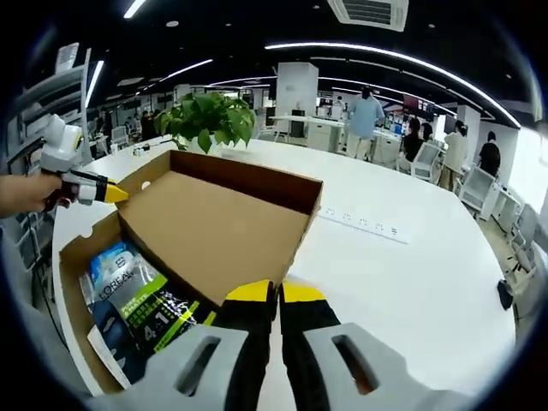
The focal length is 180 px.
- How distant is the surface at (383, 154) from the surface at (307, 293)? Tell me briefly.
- Around 2.954 m, point to point.
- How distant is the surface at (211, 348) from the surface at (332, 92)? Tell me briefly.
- Around 6.998 m, point to point.
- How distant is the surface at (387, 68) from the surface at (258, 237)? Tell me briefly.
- Around 5.415 m, point to point.
